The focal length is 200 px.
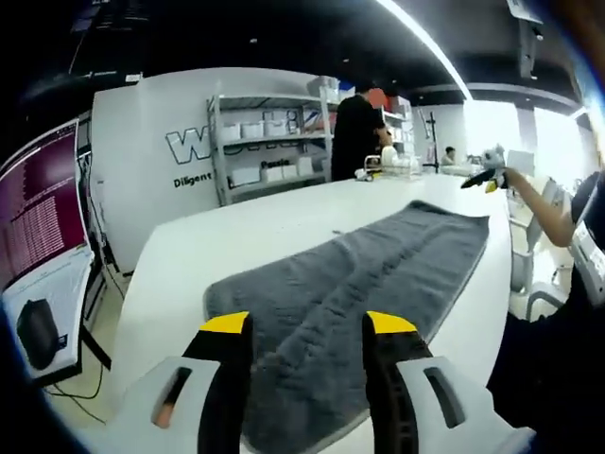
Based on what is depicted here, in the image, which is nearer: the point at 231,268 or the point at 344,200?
the point at 231,268

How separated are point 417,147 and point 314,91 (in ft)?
12.373

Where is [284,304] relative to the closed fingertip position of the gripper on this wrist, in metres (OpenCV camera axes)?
(-0.030, 0.062, 0.156)

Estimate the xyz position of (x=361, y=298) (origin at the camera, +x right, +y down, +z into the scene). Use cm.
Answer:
(8.1, 10.3, 27.1)

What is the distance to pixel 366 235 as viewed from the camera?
48.0 cm

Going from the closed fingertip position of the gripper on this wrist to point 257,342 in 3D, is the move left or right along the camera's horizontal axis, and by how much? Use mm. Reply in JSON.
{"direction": "left", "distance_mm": 56}

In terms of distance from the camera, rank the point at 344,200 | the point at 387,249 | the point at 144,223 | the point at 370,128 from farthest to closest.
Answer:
the point at 144,223 → the point at 370,128 → the point at 344,200 → the point at 387,249

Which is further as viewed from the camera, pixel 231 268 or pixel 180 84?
pixel 180 84

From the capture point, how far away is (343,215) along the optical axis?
0.675 m

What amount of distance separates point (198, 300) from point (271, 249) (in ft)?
0.722

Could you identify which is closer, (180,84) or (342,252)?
(342,252)

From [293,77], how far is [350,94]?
1.015 m

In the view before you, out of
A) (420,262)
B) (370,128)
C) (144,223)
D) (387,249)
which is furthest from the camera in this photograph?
(144,223)

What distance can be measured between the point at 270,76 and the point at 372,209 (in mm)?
3058

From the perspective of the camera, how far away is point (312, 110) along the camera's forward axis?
10.052ft

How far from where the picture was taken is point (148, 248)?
22.16 inches

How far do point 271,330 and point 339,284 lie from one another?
134 mm

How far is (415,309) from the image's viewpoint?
0.229m

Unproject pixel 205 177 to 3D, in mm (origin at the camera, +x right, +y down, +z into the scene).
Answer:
(-1328, -661, 2373)

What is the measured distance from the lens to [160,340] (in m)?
0.207

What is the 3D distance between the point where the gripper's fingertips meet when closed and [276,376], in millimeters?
115

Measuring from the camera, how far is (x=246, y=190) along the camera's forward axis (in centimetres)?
226.0

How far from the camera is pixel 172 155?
6.656 ft

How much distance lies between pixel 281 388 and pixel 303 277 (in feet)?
0.672

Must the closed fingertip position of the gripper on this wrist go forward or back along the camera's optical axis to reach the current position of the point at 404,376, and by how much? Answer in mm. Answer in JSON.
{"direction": "back", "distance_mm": 68}

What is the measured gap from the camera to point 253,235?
575 mm

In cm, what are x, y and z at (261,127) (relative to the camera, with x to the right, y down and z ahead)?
(-56.3, -126.2, 227.5)
